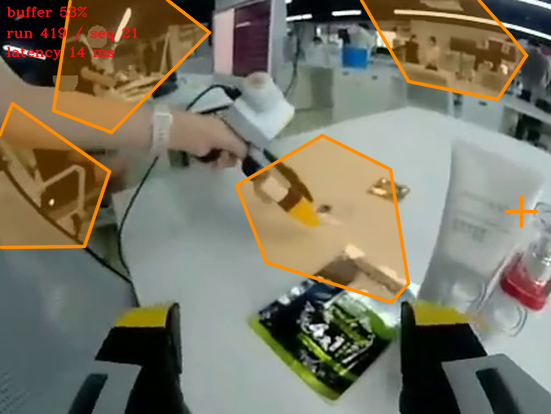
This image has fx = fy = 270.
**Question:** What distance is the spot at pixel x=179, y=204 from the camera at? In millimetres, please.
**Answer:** 443 mm

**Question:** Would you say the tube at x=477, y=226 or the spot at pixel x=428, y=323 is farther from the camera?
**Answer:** the tube at x=477, y=226

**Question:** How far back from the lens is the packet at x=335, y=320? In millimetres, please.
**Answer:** 240 mm

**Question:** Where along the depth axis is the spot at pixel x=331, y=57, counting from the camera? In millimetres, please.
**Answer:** 2864 mm

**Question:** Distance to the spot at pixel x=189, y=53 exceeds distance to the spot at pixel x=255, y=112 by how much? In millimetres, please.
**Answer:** 3838 mm

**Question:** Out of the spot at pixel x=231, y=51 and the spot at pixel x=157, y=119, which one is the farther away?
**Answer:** the spot at pixel x=231, y=51

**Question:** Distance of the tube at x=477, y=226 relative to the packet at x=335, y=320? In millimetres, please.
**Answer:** 165 mm

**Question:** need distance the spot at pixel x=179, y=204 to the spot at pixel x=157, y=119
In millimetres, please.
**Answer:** 202 mm

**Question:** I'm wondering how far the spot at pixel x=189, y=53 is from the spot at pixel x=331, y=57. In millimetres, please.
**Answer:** 2785 mm

